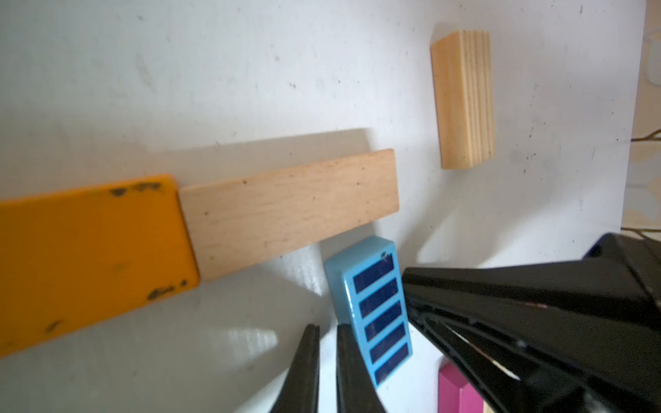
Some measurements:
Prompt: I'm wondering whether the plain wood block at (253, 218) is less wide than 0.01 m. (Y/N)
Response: N

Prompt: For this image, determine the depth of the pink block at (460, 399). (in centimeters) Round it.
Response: 14 cm

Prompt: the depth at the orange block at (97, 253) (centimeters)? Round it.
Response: 5 cm

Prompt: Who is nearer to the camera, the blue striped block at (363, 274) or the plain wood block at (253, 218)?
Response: The plain wood block

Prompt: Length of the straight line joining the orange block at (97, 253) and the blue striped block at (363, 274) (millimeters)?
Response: 76 mm

